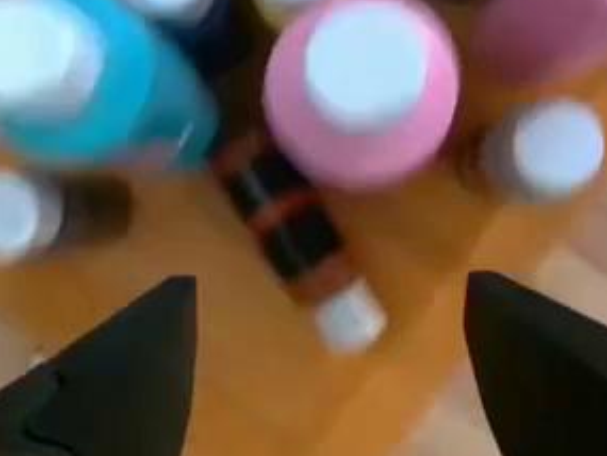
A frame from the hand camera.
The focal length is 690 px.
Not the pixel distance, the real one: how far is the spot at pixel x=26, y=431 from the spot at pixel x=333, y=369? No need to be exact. 26 cm
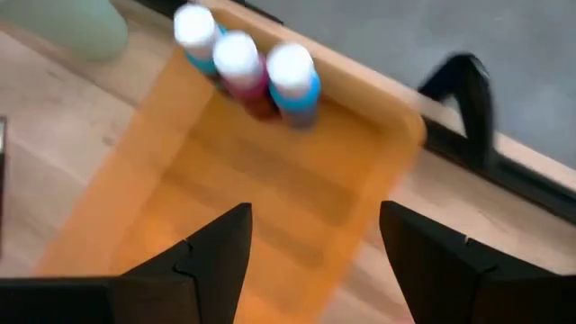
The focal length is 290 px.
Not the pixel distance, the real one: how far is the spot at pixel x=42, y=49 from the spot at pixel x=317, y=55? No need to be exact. 28 cm
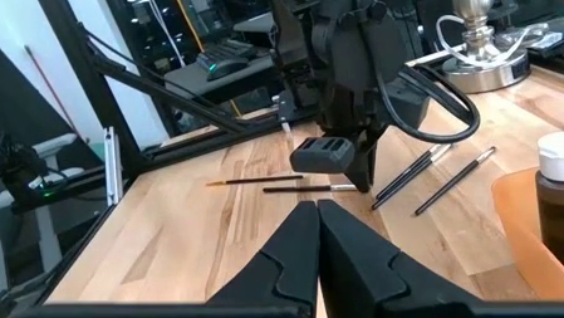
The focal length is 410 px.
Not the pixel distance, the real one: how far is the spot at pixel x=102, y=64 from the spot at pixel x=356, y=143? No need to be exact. 51 cm
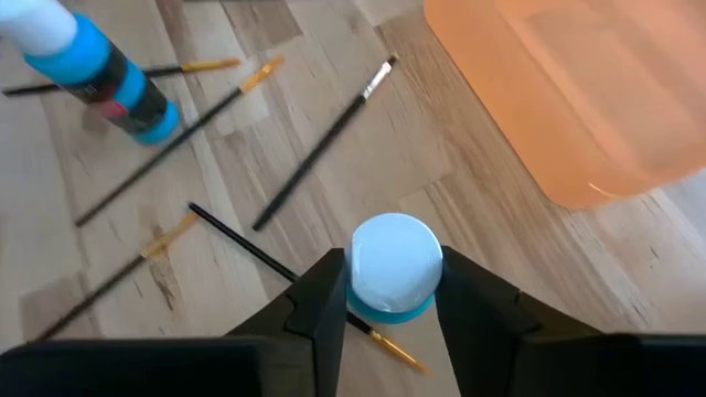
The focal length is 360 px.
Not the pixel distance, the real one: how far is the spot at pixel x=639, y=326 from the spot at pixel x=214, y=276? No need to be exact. 22 cm
